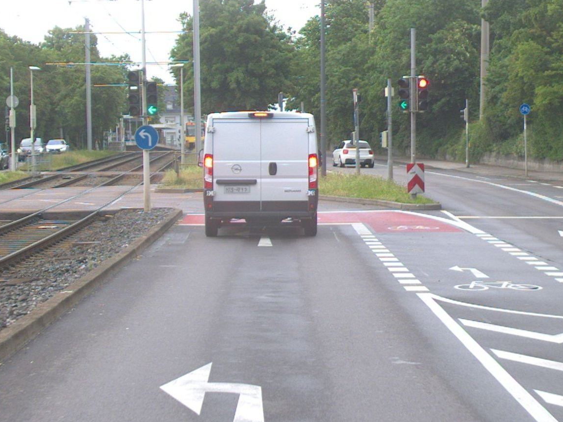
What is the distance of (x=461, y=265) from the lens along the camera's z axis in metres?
22.5

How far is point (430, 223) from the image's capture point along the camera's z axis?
3364 centimetres

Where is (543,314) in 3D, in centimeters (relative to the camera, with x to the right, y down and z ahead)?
(248, 98, 1587)

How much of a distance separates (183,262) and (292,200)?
19.7 ft

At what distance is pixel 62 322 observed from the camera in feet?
48.5

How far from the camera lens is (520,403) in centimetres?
1033

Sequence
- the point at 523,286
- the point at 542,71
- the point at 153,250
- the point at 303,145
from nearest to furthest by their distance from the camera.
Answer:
the point at 523,286 < the point at 153,250 < the point at 303,145 < the point at 542,71

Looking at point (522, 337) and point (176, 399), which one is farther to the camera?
point (522, 337)

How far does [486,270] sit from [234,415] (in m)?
12.0

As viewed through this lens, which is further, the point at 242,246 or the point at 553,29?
the point at 553,29

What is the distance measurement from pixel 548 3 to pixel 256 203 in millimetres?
49708

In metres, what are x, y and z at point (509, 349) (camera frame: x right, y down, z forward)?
(1.79, 1.08, 13.10)

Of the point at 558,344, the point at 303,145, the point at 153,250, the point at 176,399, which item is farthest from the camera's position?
the point at 303,145

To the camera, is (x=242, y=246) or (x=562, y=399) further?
(x=242, y=246)

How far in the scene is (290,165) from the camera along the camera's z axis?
2893cm

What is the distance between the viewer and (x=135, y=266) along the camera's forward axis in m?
22.0

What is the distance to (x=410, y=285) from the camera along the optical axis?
19201 mm

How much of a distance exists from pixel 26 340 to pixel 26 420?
3217mm

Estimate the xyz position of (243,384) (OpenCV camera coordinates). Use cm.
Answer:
(-25, 114, 1107)

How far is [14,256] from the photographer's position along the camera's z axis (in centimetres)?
2808

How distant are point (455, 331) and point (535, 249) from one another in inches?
450

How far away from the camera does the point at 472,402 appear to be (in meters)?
10.4

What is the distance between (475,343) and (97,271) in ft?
24.9
